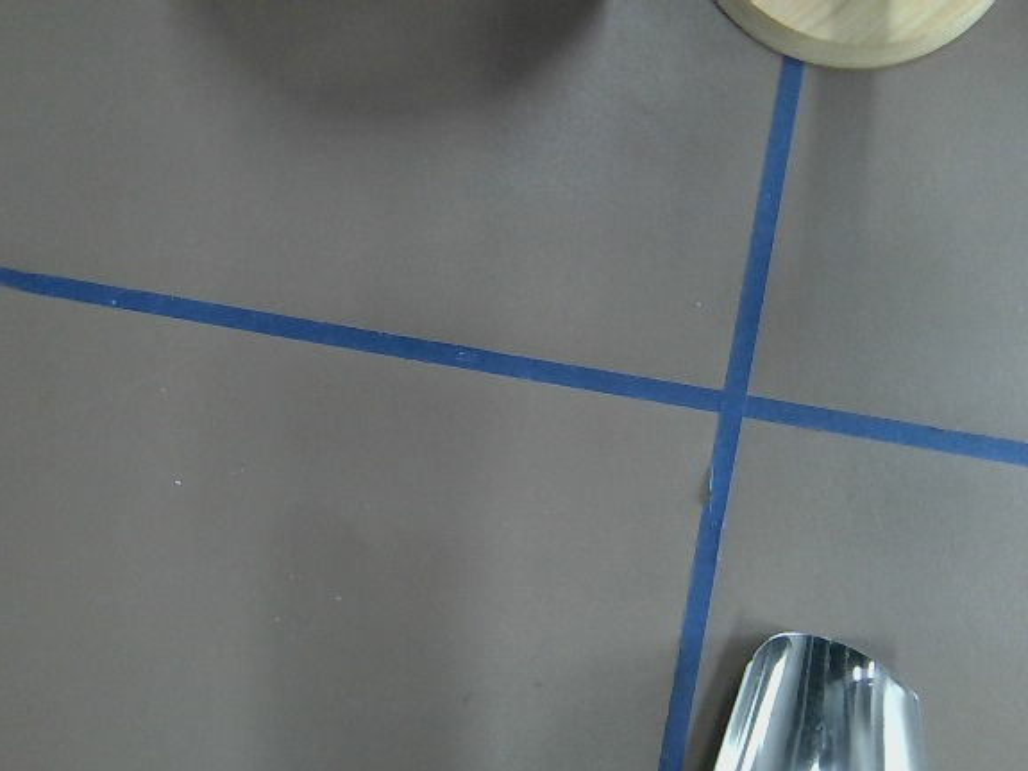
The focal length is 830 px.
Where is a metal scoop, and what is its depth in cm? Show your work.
Position in the image: (819, 770)
Edges: (723, 745), (921, 745)
Size in pixels = 921 - 723 = 198 px
Physical size ≈ 8.2 cm
Depth = focal length · physical size / size in pixels = 830 · 8.2 / 198 = 34.4 cm
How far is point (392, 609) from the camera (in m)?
0.37
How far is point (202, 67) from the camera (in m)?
0.39
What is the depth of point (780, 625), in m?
0.36
